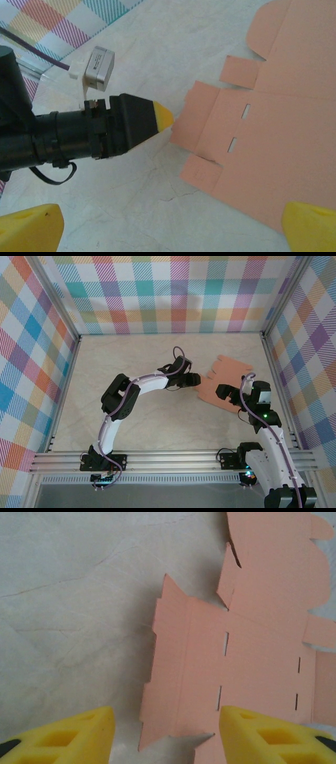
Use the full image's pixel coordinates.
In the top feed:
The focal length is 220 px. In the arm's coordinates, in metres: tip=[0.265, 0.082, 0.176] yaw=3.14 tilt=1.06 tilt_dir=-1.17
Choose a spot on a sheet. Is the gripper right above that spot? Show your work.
Sheet: pixel (288, 130)
Spot straight below the gripper: (270, 228)
Gap right in the picture ~ 0.039 m
Gap up in the picture ~ 0.094 m
Picture right, in the arm's axes = (cos(yaw), sin(yaw)) = (cos(3.14), sin(3.14)) = (-1.000, 0.002)
Picture up, in the arm's axes = (-sin(yaw), cos(yaw)) = (-0.002, -1.000)
Move = gap right * picture right + gap up * picture up = 0.039 * (-1.000, 0.002) + 0.094 * (-0.002, -1.000) = (-0.039, -0.094) m
Target = tip + move = (0.265, 0.082) + (-0.039, -0.094) = (0.226, -0.012) m
Distance to move = sqrt((-0.039)**2 + (-0.094)**2) = 0.102 m
Lined up (within 0.02 m)? 0.102 >= 0.02, so no
